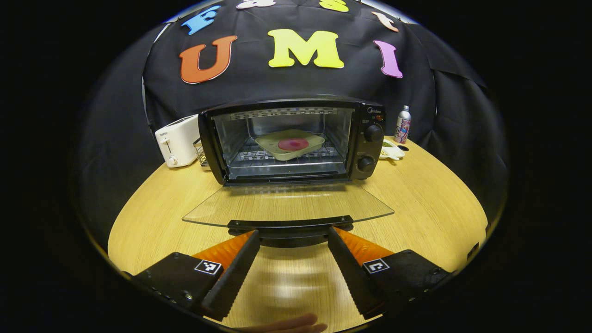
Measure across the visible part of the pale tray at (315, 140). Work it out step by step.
Physical span ≈ 15.2 cm
Edges: (263, 149), (324, 138)
Apparent span = √((324 − 263)² + (149 − 138)²) = 62 px
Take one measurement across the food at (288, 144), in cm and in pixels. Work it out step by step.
Physical span ≈ 7.3 cm
Edges: (277, 145), (308, 143)
Apparent span = √((308 − 277)² + (145 − 143)²) = 31 px
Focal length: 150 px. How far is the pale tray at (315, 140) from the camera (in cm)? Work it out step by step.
Depth = focal length × physical span ÷ apparent span = 150 × 15.2 ÷ 62 = 36.8 cm
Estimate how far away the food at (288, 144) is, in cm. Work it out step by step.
Depth = focal length × physical span ÷ apparent span = 150 × 7.3 ÷ 31 = 35.3 cm
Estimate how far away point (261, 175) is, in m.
0.290
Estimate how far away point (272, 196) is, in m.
0.287
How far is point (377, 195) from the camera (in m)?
0.280
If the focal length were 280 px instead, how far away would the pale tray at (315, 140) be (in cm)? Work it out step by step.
Depth = focal length × physical span ÷ apparent span = 280 × 15.2 ÷ 62 = 68.6 cm
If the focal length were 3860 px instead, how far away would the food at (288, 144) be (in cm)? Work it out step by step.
Depth = focal length × physical span ÷ apparent span = 3860 × 7.3 ÷ 31 = 909.0 cm
